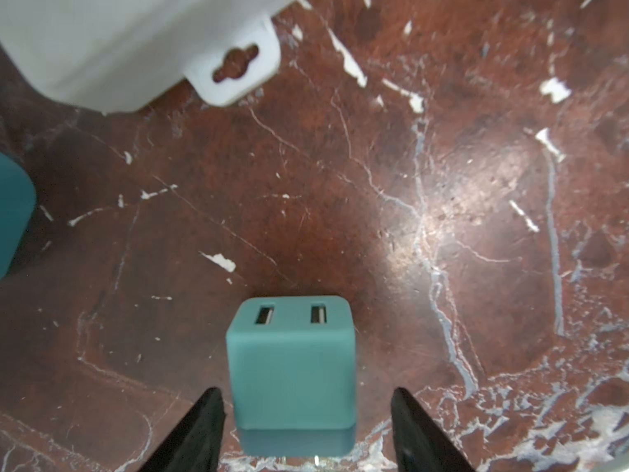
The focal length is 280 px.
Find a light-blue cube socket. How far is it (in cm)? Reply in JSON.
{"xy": [292, 346], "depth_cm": 8.2}
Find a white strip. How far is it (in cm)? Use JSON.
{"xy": [528, 220], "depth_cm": 9.5}
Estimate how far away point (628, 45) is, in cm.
7.9
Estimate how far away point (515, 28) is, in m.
0.079
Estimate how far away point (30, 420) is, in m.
0.130
